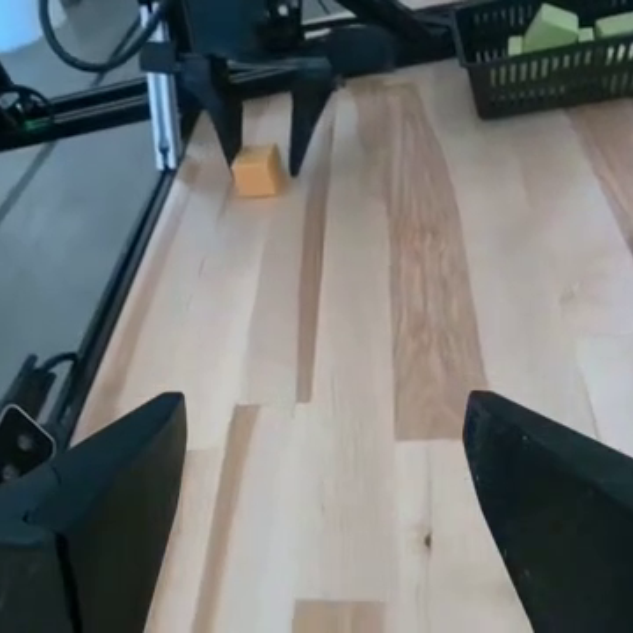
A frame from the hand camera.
In a selfie-style mirrored version of this photo, is the yellow-green block located at x=554, y=29 on the left side?
Yes.
In top-left-origin pixel coordinates, is the y of the yellow-green block located at x=554, y=29 minus the y of the orange block located at x=257, y=166 negative or positive?
Negative.
If this photo were rotated 180 degrees, would the orange block located at x=257, y=166 end up to the left or right of the yellow-green block located at x=554, y=29?
Right.
If a grasp were aimed at the exact centre of this view, on which side of the gripper would the black bin located at x=616, y=67 be, left or right?
Right.
